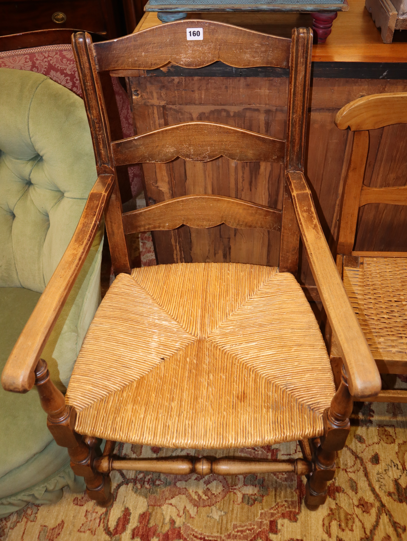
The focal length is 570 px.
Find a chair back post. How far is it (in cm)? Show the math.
Position in the image: (296, 140)
Endpoints: (287, 270), (302, 28)
Span in the image = √((302 − 287)² + (270 − 28)²) = 242 px
Physical span ≈ 50.7 cm
Distance = focal length × physical span ÷ span in the image = 570 × 50.7 ÷ 242 = 119.4 cm
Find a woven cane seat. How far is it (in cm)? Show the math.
Position in the image: (202, 360)
Endpoints: (75, 364), (326, 354)
Span in the image = √((326 − 75)² + (364 − 354)²) = 251 px
Physical span ≈ 52.0 cm
Distance = focal length × physical span ÷ span in the image = 570 × 52.0 ÷ 251 = 118.1 cm
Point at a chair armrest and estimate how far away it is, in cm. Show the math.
Position in the image: (334, 294)
Endpoints: (291, 172), (370, 395)
Span in the image = √((370 − 291)² + (395 − 172)²) = 237 px
Physical span ≈ 42.0 cm
Distance = focal length × physical span ÷ span in the image = 570 × 42.0 ÷ 237 = 101.0 cm
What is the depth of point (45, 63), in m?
1.571
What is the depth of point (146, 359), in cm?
120.1
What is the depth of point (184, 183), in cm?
157.9
